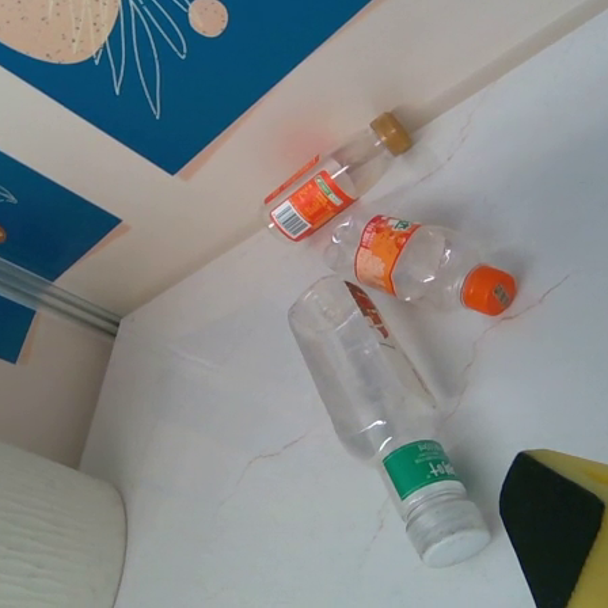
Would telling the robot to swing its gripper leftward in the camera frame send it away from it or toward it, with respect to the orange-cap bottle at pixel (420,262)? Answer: away from it
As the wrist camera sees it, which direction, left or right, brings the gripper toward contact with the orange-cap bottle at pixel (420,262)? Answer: right
